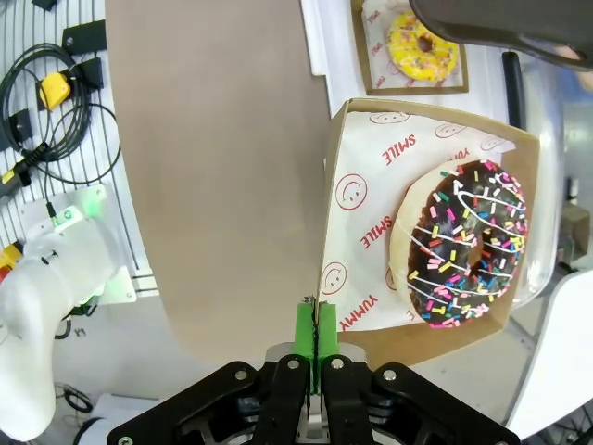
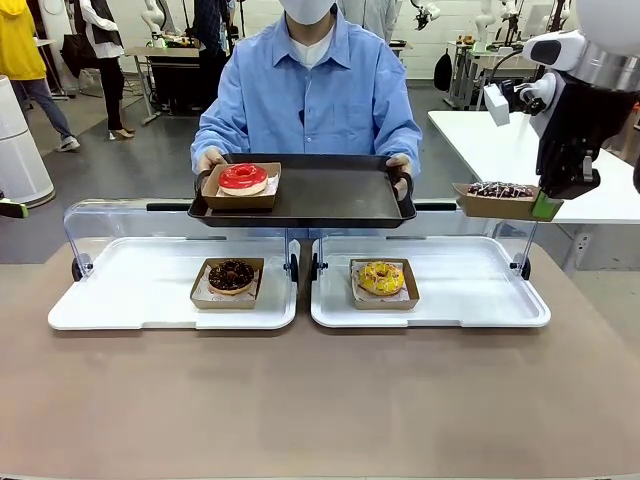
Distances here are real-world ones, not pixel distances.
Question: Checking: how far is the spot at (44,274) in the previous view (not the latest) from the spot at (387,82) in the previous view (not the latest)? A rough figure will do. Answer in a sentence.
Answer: They're about 54 cm apart.

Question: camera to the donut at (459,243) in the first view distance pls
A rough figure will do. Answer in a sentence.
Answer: The camera is 15 cm from the donut at (459,243) in the first view.

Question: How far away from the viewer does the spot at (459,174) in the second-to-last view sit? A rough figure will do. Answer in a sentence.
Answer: Its depth is about 15 cm.

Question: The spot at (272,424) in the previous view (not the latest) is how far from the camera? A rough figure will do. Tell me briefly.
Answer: 8 cm.

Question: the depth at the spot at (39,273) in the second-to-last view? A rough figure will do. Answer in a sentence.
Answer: It's 38 cm away.

